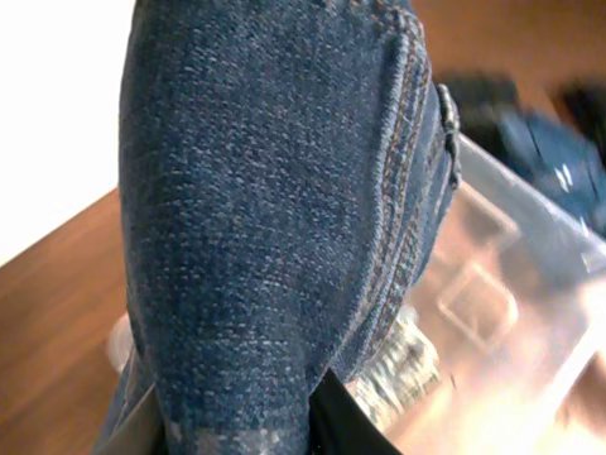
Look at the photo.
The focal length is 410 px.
remaining gripper advance to the garment located at (291, 169)?

6 millimeters.

What move in the plane at right angles to the fingers makes the tool tip face the garment located at (291, 169) head-on?
1: 9 millimeters to the right / 47 millimeters down 2: 9 millimeters to the right / 47 millimeters up

2

